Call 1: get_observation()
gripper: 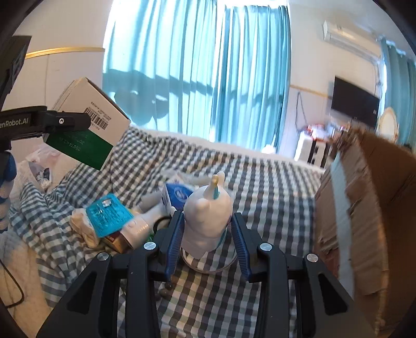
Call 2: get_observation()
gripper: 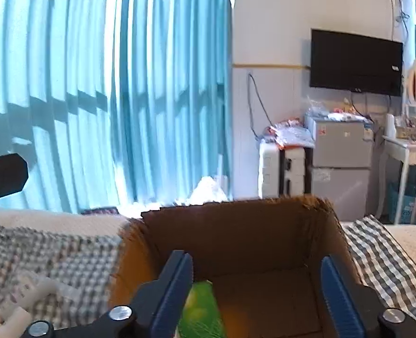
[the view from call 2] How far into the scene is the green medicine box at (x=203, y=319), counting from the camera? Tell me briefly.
Looks like 11.1 inches.
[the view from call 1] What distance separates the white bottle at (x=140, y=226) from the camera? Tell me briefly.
Approximately 7.7 inches.
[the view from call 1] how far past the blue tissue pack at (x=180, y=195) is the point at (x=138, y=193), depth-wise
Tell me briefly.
by 3.4 inches
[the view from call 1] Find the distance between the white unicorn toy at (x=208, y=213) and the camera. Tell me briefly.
About 4.0 inches from the camera.
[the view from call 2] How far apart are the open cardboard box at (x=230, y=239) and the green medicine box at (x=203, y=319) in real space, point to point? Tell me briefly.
Best guess: 4.0 inches.
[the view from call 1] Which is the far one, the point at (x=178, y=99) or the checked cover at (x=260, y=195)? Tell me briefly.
The point at (x=178, y=99).
